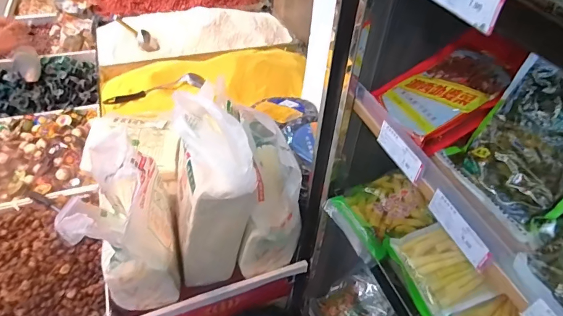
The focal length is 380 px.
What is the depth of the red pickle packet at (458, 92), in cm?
56.3
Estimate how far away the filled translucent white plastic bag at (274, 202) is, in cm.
91.0
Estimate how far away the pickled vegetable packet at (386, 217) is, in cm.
71.2
